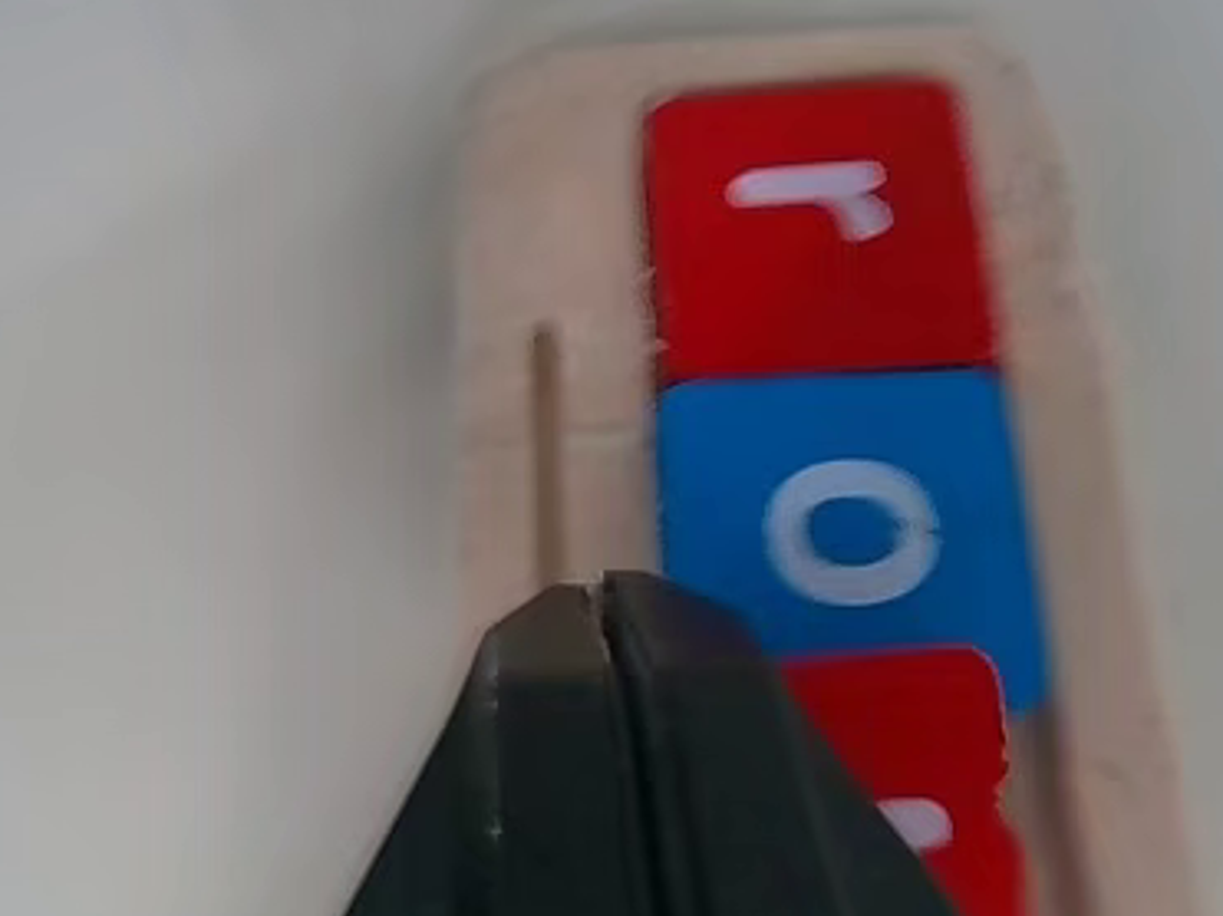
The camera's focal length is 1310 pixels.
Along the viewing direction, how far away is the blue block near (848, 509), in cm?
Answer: It's 10.9 cm away.
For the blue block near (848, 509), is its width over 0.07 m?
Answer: no
